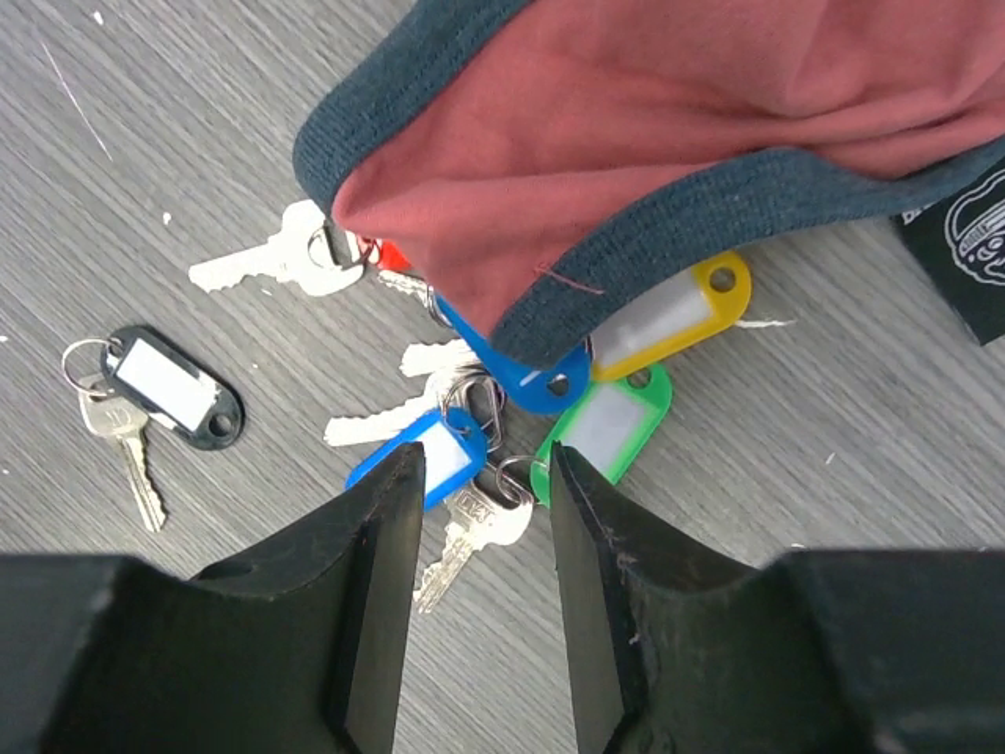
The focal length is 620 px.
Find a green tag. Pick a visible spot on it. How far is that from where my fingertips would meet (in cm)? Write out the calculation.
Where the fingertips would meet: at (484, 458), depth ≈ 14.9 cm
Green tag: at (616, 417), depth ≈ 15.9 cm
Forward = object depth − fingertip depth = 15.9 − 14.9 = 1.0 cm
Right of the fingertips ≈ 3.4 cm
Down from the fingertips ≈ -0.9 cm
Straight-line distance = √(forward² + right² + down²) = √(1.0² + 3.4² + (-0.9)²) = 3.7 cm
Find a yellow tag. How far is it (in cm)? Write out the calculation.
Position in the image: (707, 297)
Edge pixels: (593, 355), (749, 277)
Apparent size = √((749 − 593)² + (355 − 277)²) = 174 px
Real size ≈ 4.1 cm
Depth = focal length × real size ÷ apparent size = 620 × 4.1 ÷ 174 = 14.6 cm
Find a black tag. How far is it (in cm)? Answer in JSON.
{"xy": [953, 236], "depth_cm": 13.8}
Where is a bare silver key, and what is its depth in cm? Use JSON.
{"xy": [113, 417], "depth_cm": 19.0}
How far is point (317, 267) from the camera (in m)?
0.168
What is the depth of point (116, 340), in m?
0.184
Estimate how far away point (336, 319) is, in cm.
17.2
